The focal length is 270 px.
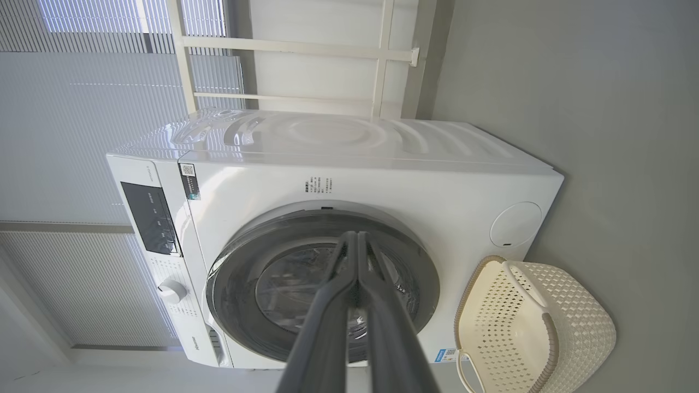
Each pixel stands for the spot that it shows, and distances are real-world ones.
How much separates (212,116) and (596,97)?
2.577 ft

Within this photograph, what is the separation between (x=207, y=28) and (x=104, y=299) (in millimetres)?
1808

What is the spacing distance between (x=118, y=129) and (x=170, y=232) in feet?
3.597

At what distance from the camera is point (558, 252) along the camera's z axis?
51.1 cm

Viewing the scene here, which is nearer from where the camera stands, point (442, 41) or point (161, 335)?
point (442, 41)

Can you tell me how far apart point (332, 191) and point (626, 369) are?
526 millimetres

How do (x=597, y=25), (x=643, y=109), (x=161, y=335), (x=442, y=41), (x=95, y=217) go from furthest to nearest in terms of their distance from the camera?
1. (x=161, y=335)
2. (x=95, y=217)
3. (x=442, y=41)
4. (x=597, y=25)
5. (x=643, y=109)

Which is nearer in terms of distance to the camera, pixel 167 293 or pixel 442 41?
pixel 167 293

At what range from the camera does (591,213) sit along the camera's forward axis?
455 millimetres

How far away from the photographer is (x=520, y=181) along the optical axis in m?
0.478

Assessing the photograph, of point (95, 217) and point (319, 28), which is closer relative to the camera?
point (319, 28)

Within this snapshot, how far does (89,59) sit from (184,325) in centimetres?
121.5

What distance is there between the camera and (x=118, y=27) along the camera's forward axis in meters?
1.029

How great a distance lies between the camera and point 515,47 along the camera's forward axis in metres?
0.666

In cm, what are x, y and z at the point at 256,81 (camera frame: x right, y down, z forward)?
(-39.6, -48.8, 114.2)

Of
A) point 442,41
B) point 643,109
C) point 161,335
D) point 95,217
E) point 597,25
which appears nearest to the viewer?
point 643,109

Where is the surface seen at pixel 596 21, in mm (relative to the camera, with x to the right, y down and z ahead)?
(435, -306, 443)

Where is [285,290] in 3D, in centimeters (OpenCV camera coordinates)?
(-14.0, 21.1, 59.3)

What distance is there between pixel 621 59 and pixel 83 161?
1924 mm

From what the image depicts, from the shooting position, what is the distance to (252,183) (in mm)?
437

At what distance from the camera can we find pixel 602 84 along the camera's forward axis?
0.438m

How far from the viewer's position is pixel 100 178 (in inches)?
51.20

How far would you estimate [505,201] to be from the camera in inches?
19.50
